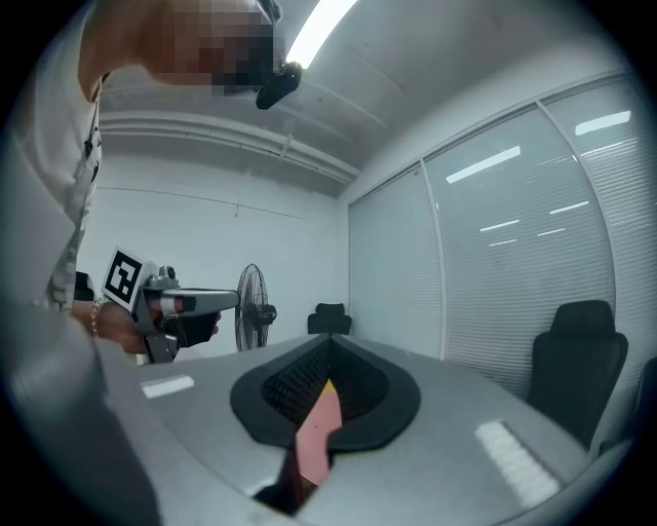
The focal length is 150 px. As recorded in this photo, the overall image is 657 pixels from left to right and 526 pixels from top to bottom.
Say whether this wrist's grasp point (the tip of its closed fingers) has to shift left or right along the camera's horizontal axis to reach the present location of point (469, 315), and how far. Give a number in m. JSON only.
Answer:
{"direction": "right", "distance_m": 0.891}

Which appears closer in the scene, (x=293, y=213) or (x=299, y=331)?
(x=299, y=331)

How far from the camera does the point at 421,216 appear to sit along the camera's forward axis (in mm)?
1155

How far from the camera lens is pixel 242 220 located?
1619mm

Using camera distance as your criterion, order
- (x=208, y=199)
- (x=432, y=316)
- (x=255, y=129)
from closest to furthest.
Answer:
(x=432, y=316)
(x=255, y=129)
(x=208, y=199)

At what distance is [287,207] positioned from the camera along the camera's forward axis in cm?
192.8

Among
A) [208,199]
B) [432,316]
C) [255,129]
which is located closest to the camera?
[432,316]

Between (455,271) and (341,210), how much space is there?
1706 millimetres

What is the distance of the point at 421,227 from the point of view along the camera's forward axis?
1.152 m

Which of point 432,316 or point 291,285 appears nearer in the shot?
point 432,316

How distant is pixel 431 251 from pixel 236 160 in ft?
8.002

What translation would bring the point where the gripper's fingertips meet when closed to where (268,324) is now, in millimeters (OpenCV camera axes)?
(-496, 476, 1032)

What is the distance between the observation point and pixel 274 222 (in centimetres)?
180.8

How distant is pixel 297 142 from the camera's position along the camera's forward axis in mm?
1435

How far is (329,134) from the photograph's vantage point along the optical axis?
1988 millimetres

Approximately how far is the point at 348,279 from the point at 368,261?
0.379m

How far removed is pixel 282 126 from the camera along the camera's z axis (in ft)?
5.844

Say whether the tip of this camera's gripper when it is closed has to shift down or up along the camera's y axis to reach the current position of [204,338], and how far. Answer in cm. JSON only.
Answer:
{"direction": "down", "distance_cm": 6.4}

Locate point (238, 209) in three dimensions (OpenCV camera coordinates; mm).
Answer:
(-1081, -580, 1609)

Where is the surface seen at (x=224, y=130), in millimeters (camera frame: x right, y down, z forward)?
(-1139, -1363, 1168)

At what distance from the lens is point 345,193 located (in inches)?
85.27

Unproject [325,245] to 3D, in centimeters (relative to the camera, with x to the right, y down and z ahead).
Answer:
(-6.8, -18.5, 209.4)

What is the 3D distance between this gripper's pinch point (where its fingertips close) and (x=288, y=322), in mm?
1812

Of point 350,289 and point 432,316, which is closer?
point 432,316

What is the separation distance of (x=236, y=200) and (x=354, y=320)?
1983 millimetres

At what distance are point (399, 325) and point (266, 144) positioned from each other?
2.279 m

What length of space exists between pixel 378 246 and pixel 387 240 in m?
0.124
